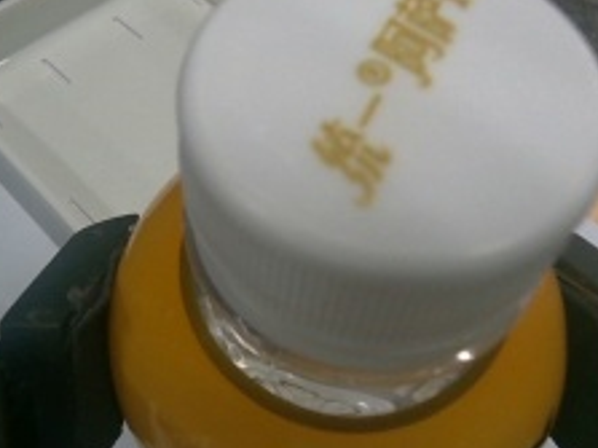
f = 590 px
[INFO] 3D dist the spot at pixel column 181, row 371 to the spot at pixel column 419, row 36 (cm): 4.6
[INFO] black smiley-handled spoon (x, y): no black smiley-handled spoon in view
